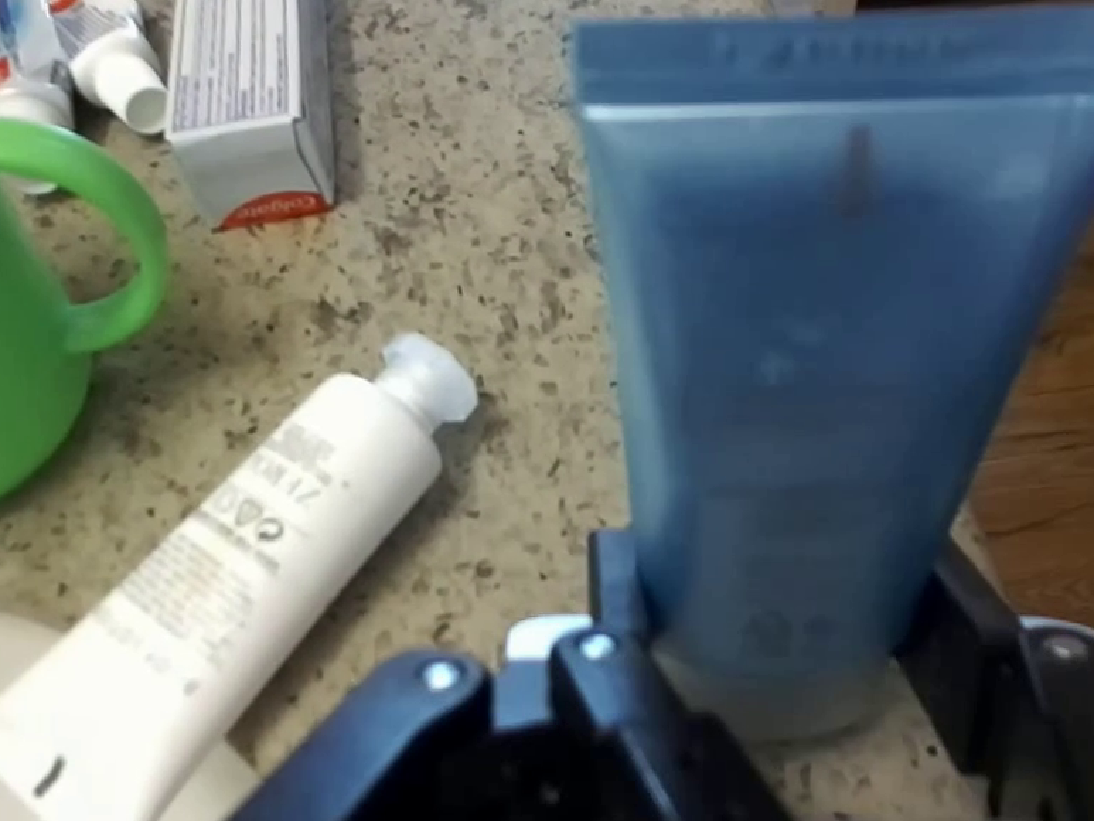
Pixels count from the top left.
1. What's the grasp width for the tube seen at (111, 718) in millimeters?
31 mm
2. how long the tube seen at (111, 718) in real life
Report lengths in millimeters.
112 mm
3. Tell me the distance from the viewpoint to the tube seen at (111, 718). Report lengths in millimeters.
180 mm
